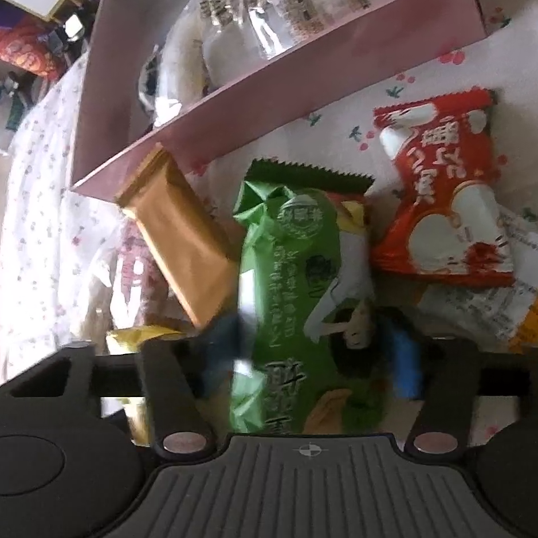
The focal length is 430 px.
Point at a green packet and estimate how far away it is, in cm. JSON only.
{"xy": [311, 376], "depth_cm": 11.7}
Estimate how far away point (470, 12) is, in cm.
15.5
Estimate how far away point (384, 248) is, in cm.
14.8
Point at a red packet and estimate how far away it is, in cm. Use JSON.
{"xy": [446, 234], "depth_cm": 14.0}
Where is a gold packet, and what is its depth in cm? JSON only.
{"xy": [197, 260], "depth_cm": 18.6}
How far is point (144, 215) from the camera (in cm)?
20.3
